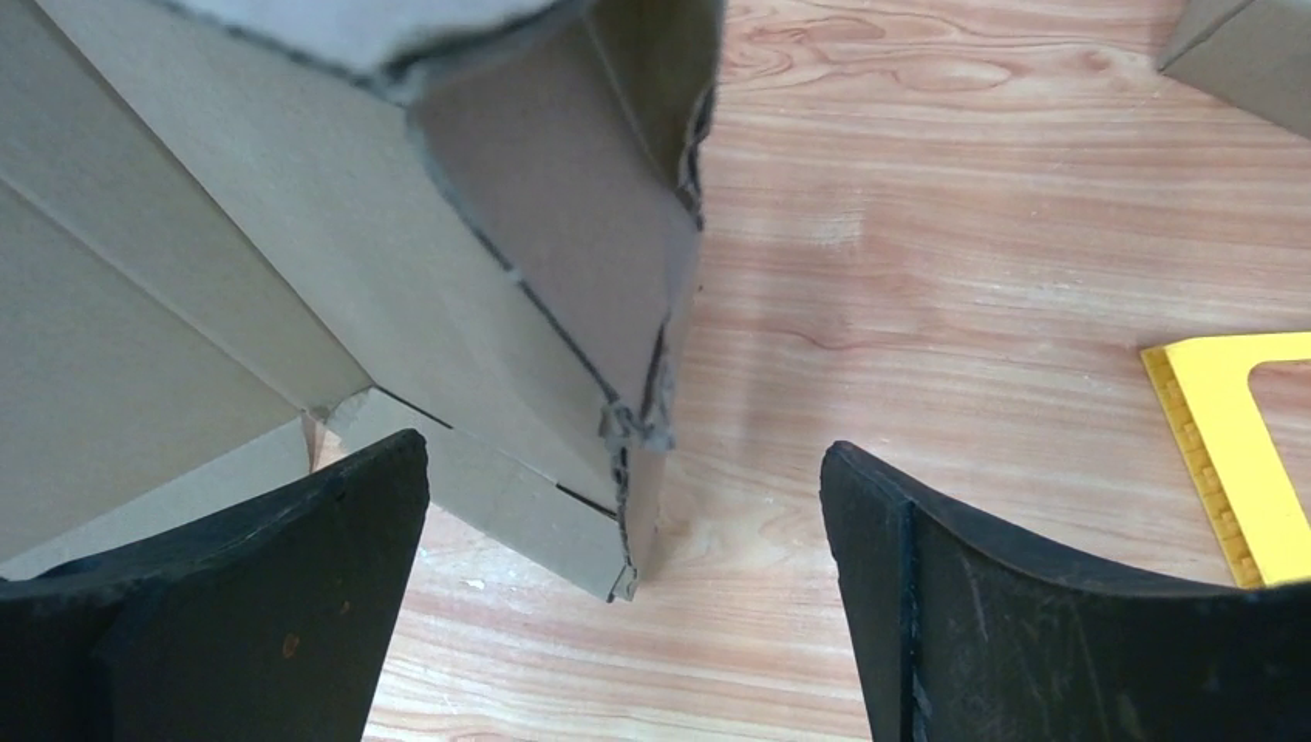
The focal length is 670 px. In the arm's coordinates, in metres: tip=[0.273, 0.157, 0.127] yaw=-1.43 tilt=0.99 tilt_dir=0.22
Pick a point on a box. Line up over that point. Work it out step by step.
Box: at (1236, 53)
Going straight down, the gripper lands at: (673, 444)
Gap right in the image: about 0.195 m
Gap up in the image: about 0.131 m
Image right, in the arm's axes = (cos(yaw), sin(yaw)) = (cos(-1.43), sin(-1.43)) = (0.140, -0.990)
Image up, in the arm's axes = (-sin(yaw), cos(yaw)) = (0.990, 0.140)
Move = gap right * image right + gap up * image up = 0.195 * (0.140, -0.990) + 0.131 * (0.990, 0.140) = (0.157, -0.175) m
New position = tip + move = (0.273, 0.157) + (0.157, -0.175) = (0.430, -0.018) m
Distance to move = sqrt(0.157^2 + (-0.175)^2) = 0.235 m
Lined up before the move (within 0.02 m)? 0.235 >= 0.02, so no
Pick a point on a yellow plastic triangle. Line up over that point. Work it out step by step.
Yellow plastic triangle: at (1198, 370)
Going straight down, the gripper lands at: (673, 444)
Gap right in the image: about 0.182 m
Gap up in the image: about 0.024 m
Image right, in the arm's axes = (cos(yaw), sin(yaw)) = (cos(-1.43), sin(-1.43)) = (0.140, -0.990)
Image up, in the arm's axes = (-sin(yaw), cos(yaw)) = (0.990, 0.140)
Move = gap right * image right + gap up * image up = 0.182 * (0.140, -0.990) + 0.024 * (0.990, 0.140) = (0.049, -0.177) m
New position = tip + move = (0.273, 0.157) + (0.049, -0.177) = (0.322, -0.020) m
Distance to move = sqrt(0.049^2 + (-0.177)^2) = 0.184 m
Lined up before the move (within 0.02 m)? 0.184 >= 0.02, so no
